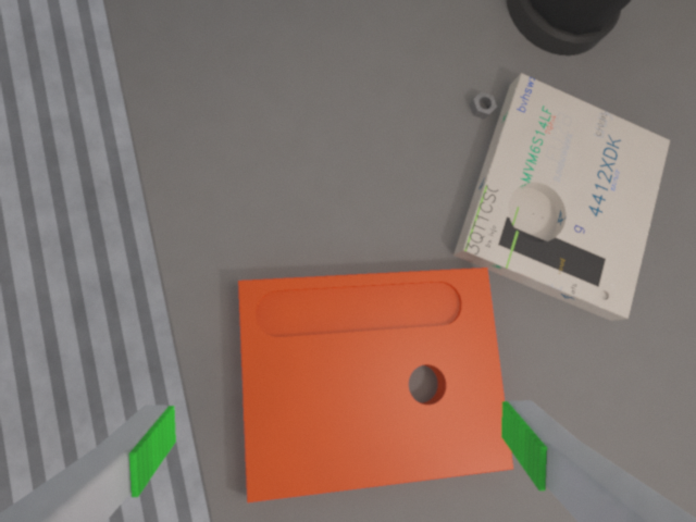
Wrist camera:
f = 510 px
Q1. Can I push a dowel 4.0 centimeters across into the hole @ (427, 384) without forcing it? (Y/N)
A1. N.

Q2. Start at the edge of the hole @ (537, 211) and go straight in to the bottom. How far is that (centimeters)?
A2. 1.2 centimeters.

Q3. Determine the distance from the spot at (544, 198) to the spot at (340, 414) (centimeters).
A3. 21.3 centimeters.

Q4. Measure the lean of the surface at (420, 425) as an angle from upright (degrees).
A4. 90°.

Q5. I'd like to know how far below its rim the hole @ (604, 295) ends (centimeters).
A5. 0.3 centimeters.

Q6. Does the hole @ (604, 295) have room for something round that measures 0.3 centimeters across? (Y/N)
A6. Y.

